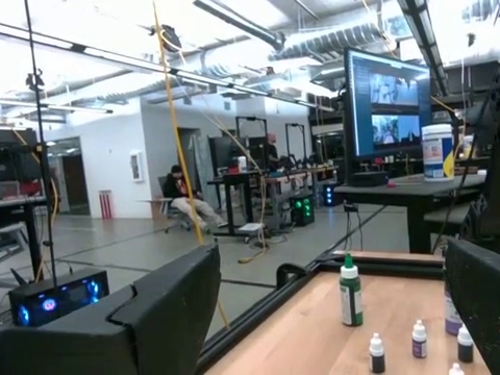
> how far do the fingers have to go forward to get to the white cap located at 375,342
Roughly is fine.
0.25 metres more.
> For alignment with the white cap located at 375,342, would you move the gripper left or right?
Looks like right.
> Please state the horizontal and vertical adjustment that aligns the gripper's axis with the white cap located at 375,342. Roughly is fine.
Shift 0.09 metres to the right and 0.28 metres down.
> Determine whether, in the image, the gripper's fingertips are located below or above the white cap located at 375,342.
In the image, the gripper's fingertips are above the white cap located at 375,342.
